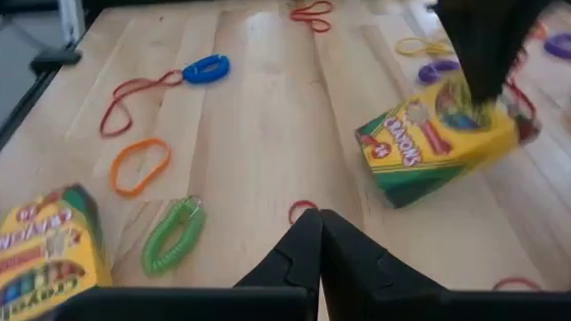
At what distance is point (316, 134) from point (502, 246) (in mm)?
177

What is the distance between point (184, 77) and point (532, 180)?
369 millimetres

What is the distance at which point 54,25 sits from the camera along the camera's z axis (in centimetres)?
52.3

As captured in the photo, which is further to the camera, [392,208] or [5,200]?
[5,200]

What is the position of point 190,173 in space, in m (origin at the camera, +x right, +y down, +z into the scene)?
(-0.085, 0.012, 0.296)

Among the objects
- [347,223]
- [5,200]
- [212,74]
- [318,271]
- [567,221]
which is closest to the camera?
[318,271]

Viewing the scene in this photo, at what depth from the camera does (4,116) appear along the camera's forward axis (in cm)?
37.1

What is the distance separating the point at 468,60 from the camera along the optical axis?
22.1 cm

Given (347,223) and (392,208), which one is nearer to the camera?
(347,223)

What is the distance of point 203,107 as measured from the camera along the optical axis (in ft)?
1.179

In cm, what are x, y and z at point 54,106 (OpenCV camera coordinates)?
(-26.0, -6.1, 37.7)

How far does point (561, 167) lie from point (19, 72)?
0.613 m

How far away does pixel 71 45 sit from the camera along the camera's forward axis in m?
0.471

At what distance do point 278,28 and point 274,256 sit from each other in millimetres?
455

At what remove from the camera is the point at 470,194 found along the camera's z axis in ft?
0.862

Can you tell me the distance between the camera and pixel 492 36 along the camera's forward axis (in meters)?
0.201

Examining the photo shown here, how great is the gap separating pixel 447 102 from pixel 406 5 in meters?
0.337

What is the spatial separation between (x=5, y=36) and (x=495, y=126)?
2.154ft

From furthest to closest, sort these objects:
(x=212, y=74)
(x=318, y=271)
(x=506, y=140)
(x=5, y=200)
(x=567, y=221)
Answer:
(x=212, y=74)
(x=5, y=200)
(x=567, y=221)
(x=506, y=140)
(x=318, y=271)

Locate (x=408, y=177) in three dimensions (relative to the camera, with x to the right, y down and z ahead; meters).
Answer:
(0.087, 0.012, 0.233)

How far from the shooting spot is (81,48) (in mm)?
466

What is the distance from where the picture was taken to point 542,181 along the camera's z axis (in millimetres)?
267
